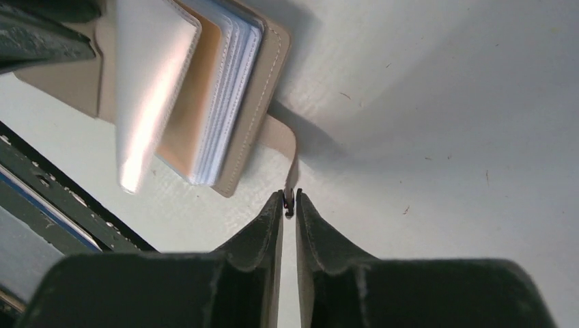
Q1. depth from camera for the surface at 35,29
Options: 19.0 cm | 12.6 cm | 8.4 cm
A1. 12.6 cm

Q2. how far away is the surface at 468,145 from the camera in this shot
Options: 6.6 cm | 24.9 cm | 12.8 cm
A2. 12.8 cm

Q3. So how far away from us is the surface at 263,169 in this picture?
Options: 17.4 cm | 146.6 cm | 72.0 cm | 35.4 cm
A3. 17.4 cm

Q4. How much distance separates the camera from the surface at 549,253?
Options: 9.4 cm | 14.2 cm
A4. 14.2 cm

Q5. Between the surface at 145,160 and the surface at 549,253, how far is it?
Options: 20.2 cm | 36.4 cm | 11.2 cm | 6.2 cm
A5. 20.2 cm

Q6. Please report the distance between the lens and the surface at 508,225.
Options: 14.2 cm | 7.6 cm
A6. 14.2 cm

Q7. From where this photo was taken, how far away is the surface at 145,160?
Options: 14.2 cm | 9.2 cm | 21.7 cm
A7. 14.2 cm

